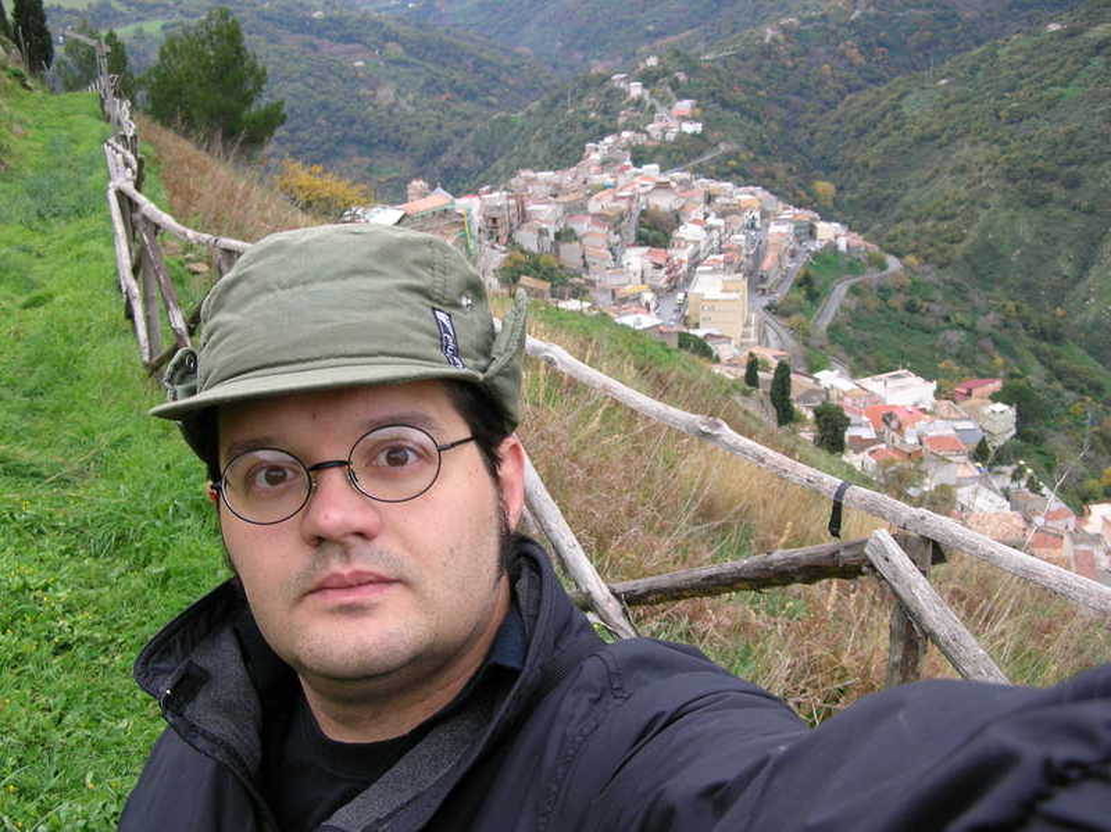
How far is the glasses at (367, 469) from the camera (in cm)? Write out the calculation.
Edges: (214, 487), (476, 440)
True span ≈ 14.6 cm
Span in the image = sqrt((476 - 214)^2 + (487 - 440)^2) = 266 px
Focal length ≈ 1150 px
Distance = focal length * true span / span in the image = 1150 * 14.6 / 266 = 63.1 cm
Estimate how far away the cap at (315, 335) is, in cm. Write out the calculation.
Edges: (151, 411), (518, 413)
True span ≈ 20.6 cm
Span in the image = sqrt((518 - 151)^2 + (413 - 411)^2) = 367 px
Distance = focal length * true span / span in the image = 1150 * 20.6 / 367 = 64.6 cm
